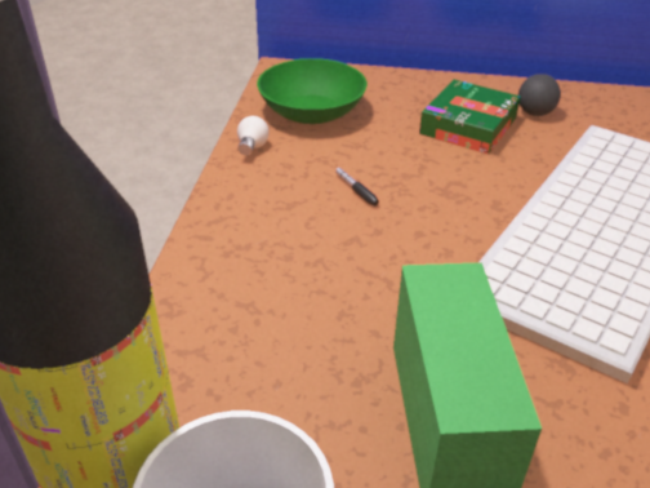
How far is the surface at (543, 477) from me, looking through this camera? The scene depth at the surface at (543, 477) is 16.3 inches.
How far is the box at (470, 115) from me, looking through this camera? The scene depth at the box at (470, 115) is 27.3 inches.
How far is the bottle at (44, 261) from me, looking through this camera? The scene depth at the bottle at (44, 261) is 10.0 inches.
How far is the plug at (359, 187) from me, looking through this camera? The scene depth at the plug at (359, 187) is 24.7 inches.
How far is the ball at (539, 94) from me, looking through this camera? The scene depth at the ball at (539, 94) is 28.3 inches.
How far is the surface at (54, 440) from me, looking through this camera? The scene depth at the surface at (54, 440) is 12.1 inches.
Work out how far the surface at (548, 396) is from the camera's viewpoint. The surface at (548, 396) is at a depth of 18.1 inches.
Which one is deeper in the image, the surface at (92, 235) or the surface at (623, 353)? Of the pair the surface at (623, 353) and the surface at (92, 235), the one farther out is the surface at (623, 353).
